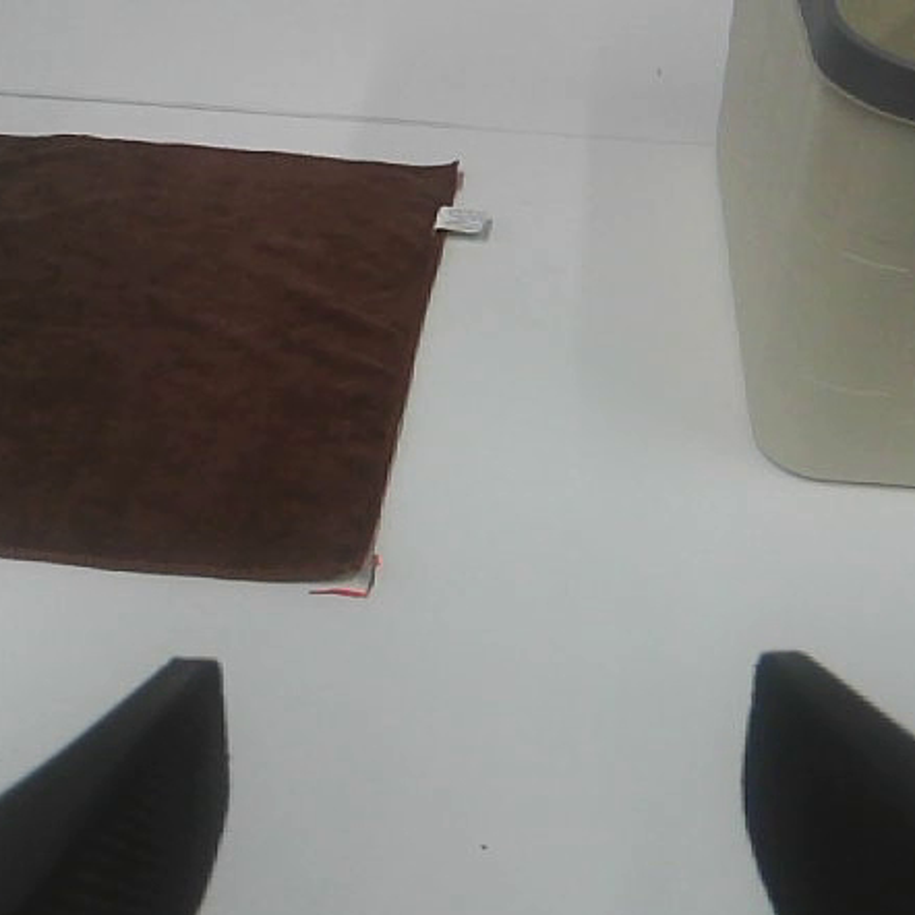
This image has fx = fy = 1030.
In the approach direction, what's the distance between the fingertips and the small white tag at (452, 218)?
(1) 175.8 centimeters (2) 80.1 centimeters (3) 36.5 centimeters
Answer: (3)
